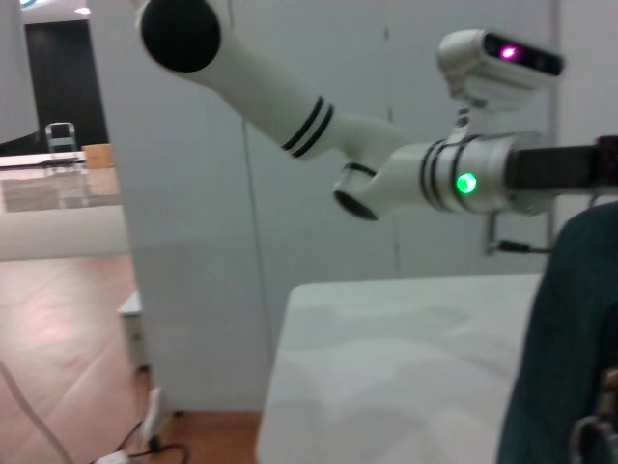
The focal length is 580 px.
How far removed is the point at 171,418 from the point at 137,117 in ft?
3.560

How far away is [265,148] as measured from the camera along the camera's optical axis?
5.084 feet

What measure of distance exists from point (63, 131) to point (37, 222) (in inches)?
44.70

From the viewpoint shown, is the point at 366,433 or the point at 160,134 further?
the point at 160,134

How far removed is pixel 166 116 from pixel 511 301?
1149 mm

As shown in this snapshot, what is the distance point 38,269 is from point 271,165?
126.90 inches

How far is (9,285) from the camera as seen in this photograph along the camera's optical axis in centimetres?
383.7

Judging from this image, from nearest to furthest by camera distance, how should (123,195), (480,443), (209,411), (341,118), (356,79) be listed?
1. (480,443)
2. (341,118)
3. (356,79)
4. (123,195)
5. (209,411)

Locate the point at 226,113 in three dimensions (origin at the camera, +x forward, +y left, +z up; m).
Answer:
(1.544, 0.235, 0.318)

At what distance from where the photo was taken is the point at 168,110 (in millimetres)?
1575

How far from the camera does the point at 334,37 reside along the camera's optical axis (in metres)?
1.389

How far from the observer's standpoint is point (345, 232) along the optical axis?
5.189ft

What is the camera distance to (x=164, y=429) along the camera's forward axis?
2.022 meters

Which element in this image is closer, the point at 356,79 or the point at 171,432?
the point at 356,79

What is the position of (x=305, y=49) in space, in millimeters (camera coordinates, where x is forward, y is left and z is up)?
(1415, 24, 444)

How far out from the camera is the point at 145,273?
5.873 feet

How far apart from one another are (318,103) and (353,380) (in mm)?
253

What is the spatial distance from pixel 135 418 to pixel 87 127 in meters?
4.290

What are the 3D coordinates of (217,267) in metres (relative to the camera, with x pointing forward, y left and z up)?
(1.724, 0.288, -0.098)

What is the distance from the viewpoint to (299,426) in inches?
18.40

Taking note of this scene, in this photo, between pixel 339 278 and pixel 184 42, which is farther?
pixel 339 278

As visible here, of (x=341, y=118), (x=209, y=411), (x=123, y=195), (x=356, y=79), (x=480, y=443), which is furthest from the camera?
(x=209, y=411)

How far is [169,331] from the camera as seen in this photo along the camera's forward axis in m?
1.854
